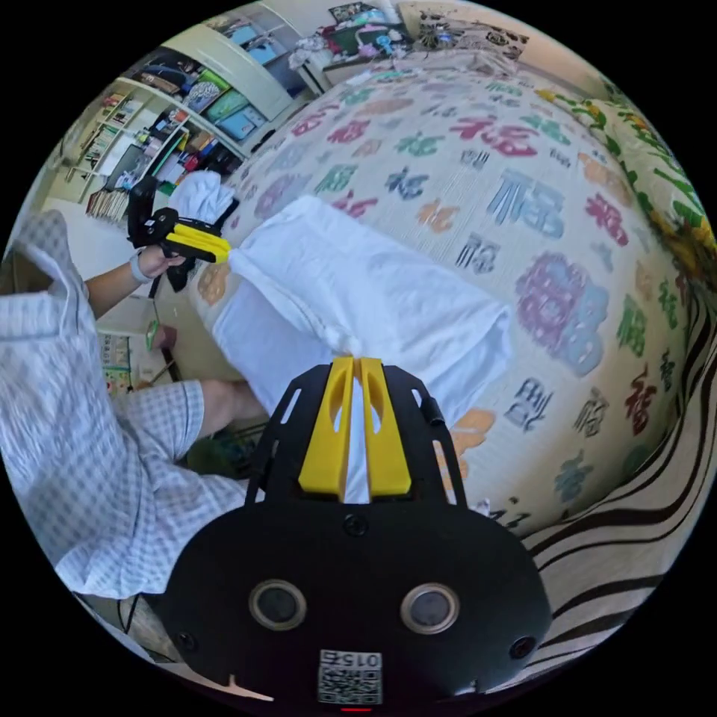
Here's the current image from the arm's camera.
Of pixel [202, 423] and pixel [529, 477], which lies nearer to the camera?
=> Pixel [529, 477].
Let me know the depth of pixel [511, 349].
=> 24.5 cm.
Checking: how far is pixel [273, 373] from my camera right now?
=> 38.7 cm.
depth from camera for pixel [448, 251]
=> 27.9 cm.
What distance is pixel [533, 283] from the camera at?
=> 23.2 cm.
Estimate the real-world distance between pixel [202, 423] and pixel [486, 287].
=> 58.8 cm.
Please verify whether the lens is less than 10 cm from pixel [486, 287].
=> No.
